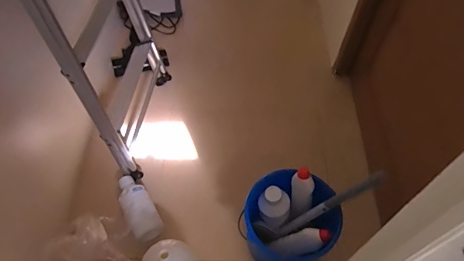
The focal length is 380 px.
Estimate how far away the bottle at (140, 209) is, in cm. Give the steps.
Edge pixels: (122, 176), (153, 238)
Real span ≈ 22.2 cm
Span in the image = √((153 − 122)² + (238 − 176)²) = 69 px
Depth = focal length × real span / span in the image = 380 × 22.2 / 69 = 122.3 cm
